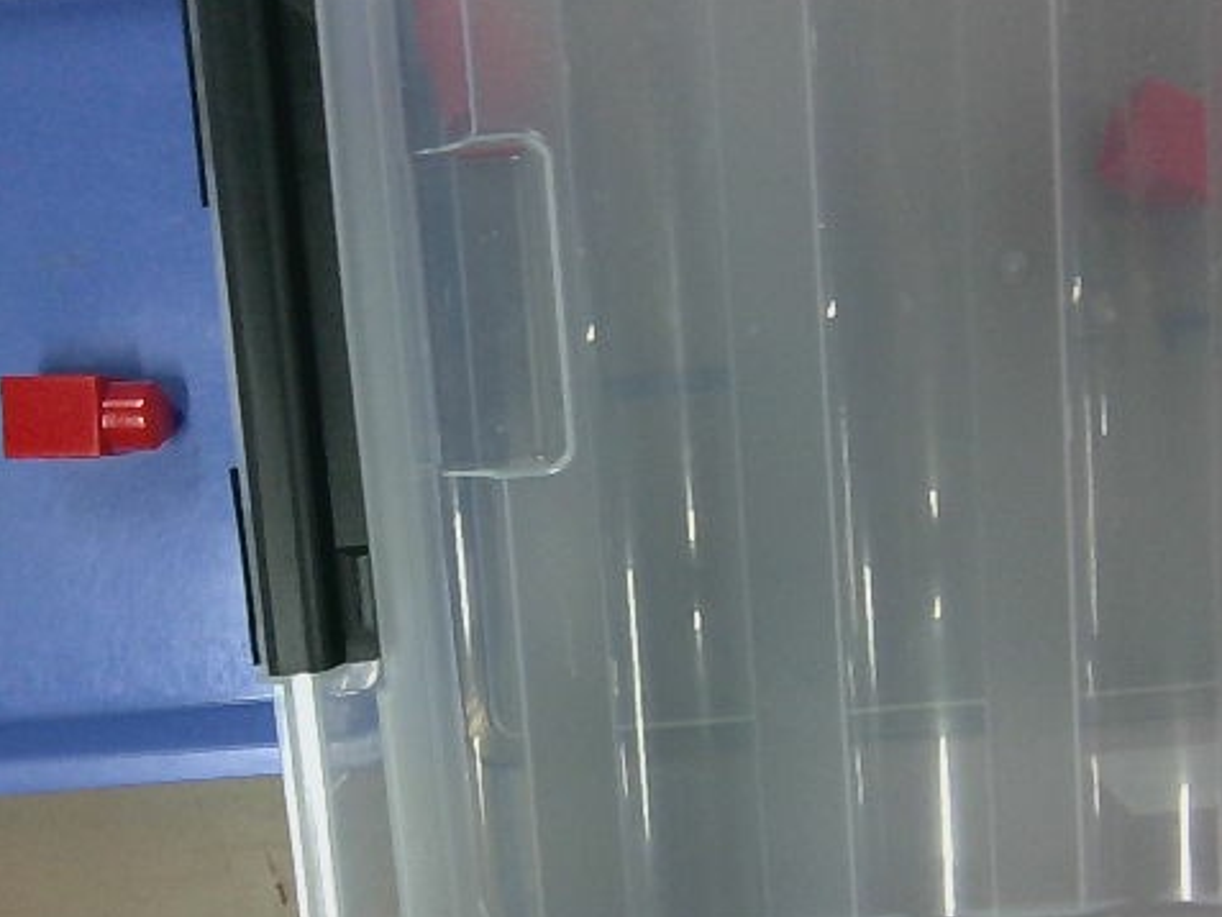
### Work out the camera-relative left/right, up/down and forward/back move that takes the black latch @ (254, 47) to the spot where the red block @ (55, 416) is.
left: 4.6 inches; down: 2.9 inches; forward: 6.0 inches

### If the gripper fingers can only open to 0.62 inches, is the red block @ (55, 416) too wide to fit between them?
yes

